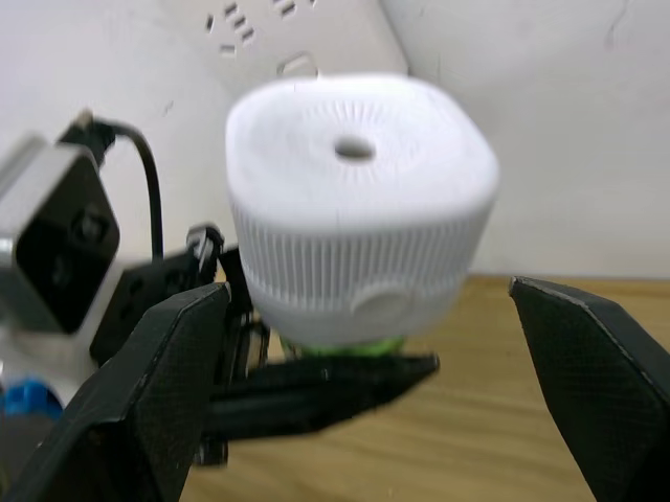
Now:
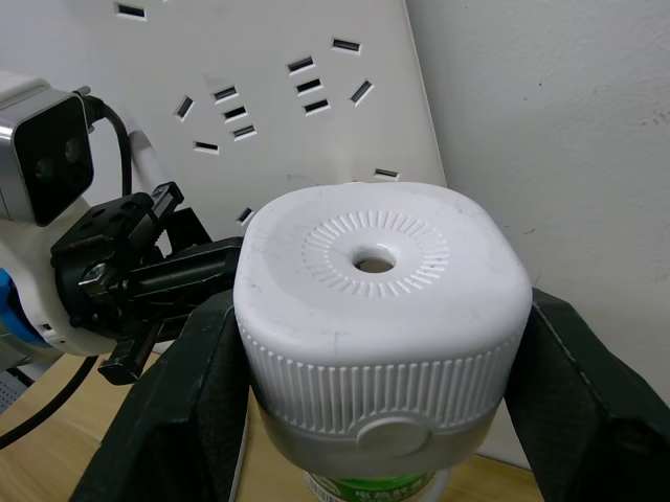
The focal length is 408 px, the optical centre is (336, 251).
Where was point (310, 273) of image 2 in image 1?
moved
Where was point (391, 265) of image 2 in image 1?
moved
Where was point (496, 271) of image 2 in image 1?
moved
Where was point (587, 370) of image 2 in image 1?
on the gripper
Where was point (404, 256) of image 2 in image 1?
moved
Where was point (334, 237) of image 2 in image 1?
moved
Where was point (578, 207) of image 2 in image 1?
out of view
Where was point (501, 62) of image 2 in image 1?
out of view
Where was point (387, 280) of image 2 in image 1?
moved
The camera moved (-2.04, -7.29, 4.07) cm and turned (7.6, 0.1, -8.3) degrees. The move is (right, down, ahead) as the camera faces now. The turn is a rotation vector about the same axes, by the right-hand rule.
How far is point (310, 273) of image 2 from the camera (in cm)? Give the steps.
In image 1: it moved, so can't triangulate
Depth ≈ 7.8 cm
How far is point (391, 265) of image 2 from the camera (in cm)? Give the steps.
In image 1: it moved, so can't triangulate
Depth ≈ 8.8 cm
